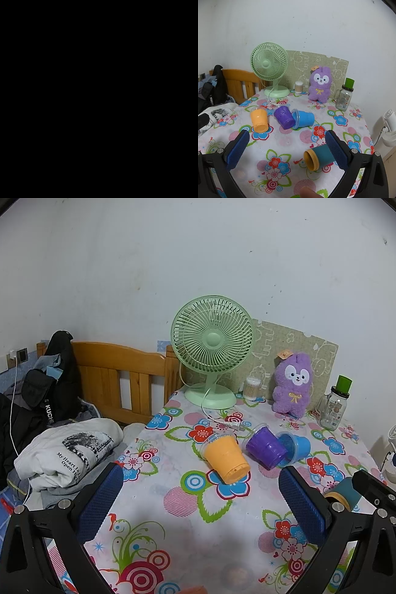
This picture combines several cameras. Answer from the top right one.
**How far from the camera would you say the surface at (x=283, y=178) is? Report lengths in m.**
0.180 m

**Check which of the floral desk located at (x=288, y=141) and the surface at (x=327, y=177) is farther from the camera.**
the floral desk located at (x=288, y=141)

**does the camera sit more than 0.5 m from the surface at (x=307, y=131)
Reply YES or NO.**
NO

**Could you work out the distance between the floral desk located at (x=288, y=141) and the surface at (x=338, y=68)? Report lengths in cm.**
52.6 cm

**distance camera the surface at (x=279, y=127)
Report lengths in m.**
0.353 m

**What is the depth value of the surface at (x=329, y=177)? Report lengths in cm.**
18.5 cm

